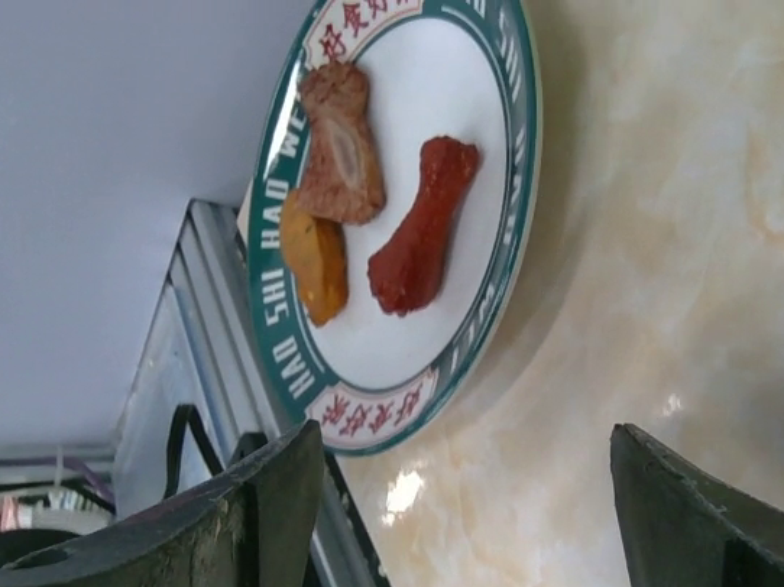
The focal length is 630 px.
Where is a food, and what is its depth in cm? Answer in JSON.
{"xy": [408, 260], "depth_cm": 21.3}
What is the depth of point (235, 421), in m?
0.38
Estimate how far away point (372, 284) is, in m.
0.22
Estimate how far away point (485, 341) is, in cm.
18.2
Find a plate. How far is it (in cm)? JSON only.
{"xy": [366, 372], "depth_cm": 25.6}
